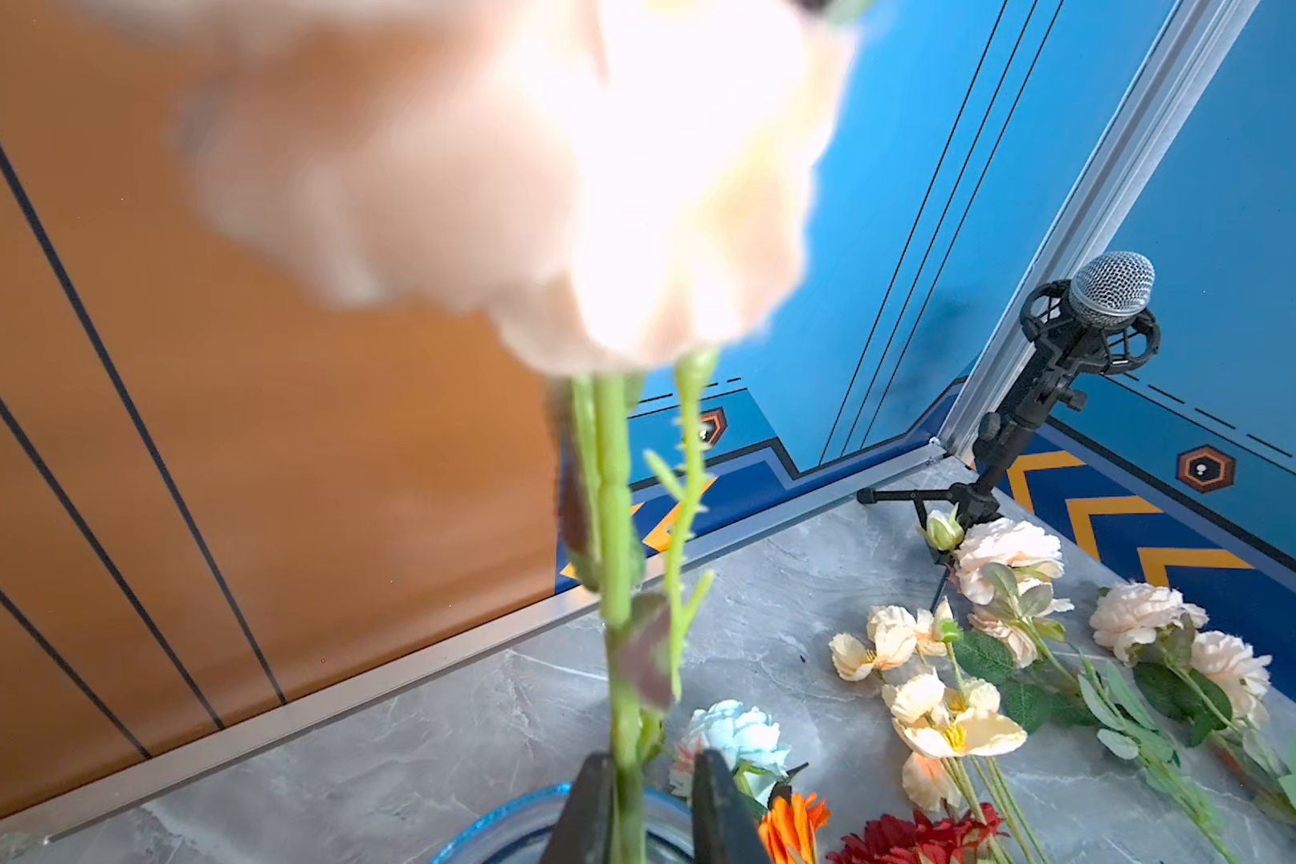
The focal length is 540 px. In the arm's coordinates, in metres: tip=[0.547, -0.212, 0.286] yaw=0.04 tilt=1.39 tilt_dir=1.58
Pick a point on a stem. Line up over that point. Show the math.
Stem: pixel (628, 828)
Where the gripper would land: (658, 777)
Error right in the image ≈ -0.004 m
Error up in the image ≈ -0.005 m
Image right, in the arm's axes = (cos(yaw), sin(yaw)) = (cos(0.04), sin(0.04)) = (0.999, 0.040)
Image up, in the arm's axes = (-sin(yaw), cos(yaw)) = (-0.040, 0.999)
Move = error right × image right + error up × image up = -0.004 × (0.999, 0.040) + (-0.005) × (-0.040, 0.999) = (-0.004, -0.005) m
Target = tip + move = (0.547, -0.212) + (-0.004, -0.005) = (0.543, -0.217) m
Length of the move = √((-0.004)² + (-0.005)²) = 0.006 m
Lined up already (within 0.02 m)? 0.006 < 0.02, so yes
